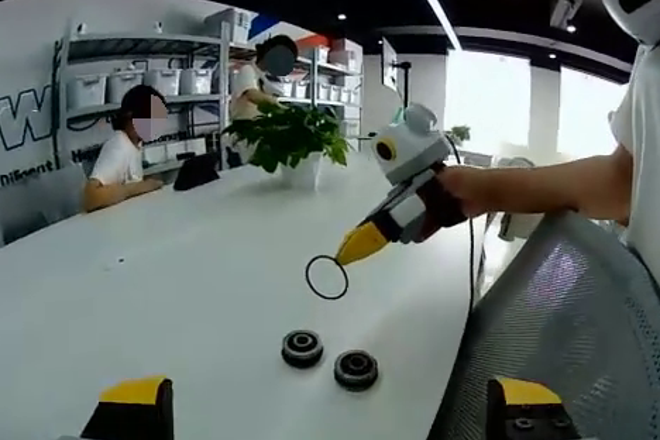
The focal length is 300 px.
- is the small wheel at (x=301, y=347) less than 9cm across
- yep
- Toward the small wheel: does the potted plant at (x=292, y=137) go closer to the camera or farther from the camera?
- closer
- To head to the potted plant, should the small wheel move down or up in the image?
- up
